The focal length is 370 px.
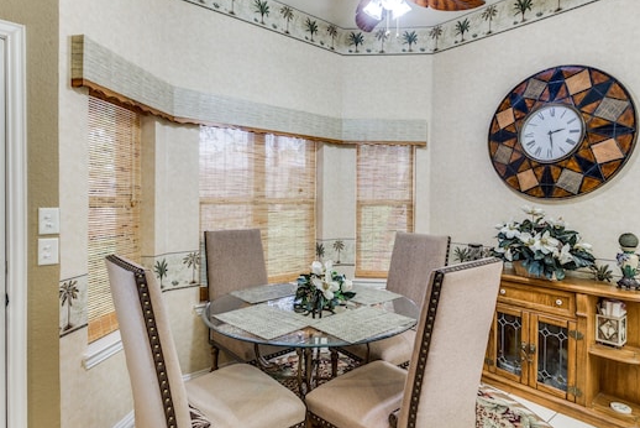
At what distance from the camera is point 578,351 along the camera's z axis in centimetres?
223

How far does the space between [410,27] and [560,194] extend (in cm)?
198

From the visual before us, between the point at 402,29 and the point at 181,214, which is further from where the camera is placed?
the point at 402,29

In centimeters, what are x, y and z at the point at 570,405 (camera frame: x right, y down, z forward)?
(154, 117, 226)

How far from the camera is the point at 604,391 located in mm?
2367

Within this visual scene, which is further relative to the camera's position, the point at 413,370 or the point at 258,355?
the point at 258,355

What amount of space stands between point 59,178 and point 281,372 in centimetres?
192

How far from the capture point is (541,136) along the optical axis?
2658mm

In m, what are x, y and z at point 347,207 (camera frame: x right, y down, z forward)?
(0.27, -0.07, 3.48)

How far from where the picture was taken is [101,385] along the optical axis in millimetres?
2014

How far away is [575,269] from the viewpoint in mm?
2405

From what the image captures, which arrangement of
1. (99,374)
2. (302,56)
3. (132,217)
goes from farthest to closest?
1. (302,56)
2. (132,217)
3. (99,374)

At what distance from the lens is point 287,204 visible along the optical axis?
10.6 feet

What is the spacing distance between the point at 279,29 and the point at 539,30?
81.1 inches

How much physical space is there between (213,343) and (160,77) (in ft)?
5.94

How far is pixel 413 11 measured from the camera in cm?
307

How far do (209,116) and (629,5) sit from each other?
2913 millimetres

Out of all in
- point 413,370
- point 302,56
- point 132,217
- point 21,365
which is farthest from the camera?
point 302,56

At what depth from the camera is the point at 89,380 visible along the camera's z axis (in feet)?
6.31

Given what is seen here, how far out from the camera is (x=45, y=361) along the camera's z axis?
170 cm

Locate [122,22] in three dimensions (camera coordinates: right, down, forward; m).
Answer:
(-1.13, -1.10, 2.08)

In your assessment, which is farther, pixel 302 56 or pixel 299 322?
pixel 302 56

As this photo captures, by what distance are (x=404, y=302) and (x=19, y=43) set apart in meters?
2.30
